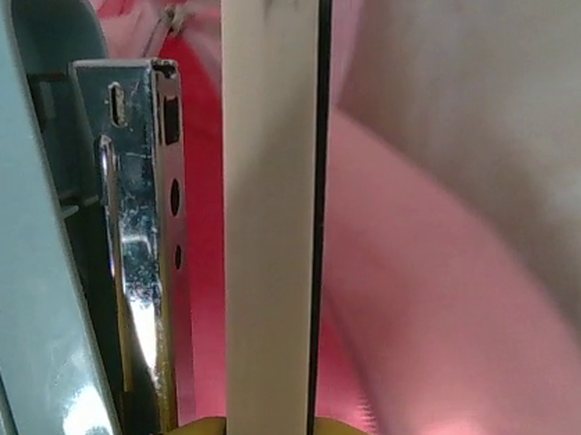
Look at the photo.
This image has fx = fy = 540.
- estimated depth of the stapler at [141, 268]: 0.097 meters.
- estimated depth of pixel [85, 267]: 0.100 meters.
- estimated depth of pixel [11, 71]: 0.085 meters.
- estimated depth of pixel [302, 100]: 0.067 meters.
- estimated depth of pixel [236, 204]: 0.070 meters.
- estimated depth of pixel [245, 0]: 0.065 meters.
